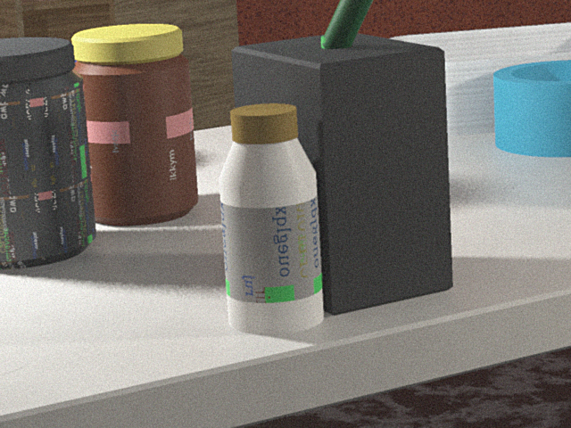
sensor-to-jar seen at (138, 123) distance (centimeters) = 97.0
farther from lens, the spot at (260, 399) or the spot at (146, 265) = spot at (146, 265)
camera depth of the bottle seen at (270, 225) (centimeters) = 76.1
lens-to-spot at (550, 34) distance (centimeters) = 133.7
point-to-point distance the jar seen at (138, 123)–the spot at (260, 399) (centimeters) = 27.2
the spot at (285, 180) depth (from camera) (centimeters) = 75.8
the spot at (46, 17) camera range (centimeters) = 319.2
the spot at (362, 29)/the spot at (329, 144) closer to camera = spot at (329, 144)
